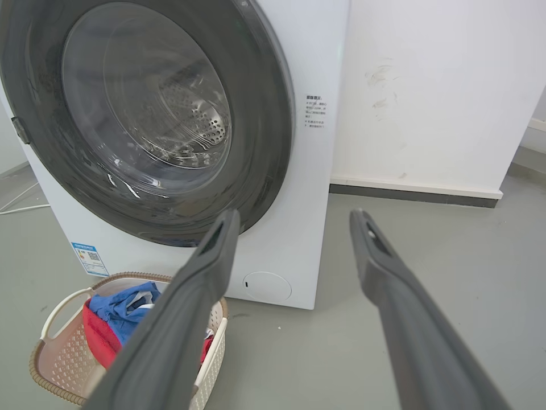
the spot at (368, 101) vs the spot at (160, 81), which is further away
the spot at (368, 101)

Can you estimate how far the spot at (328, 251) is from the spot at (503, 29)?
32.9 in

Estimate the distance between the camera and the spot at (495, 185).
39.5 in

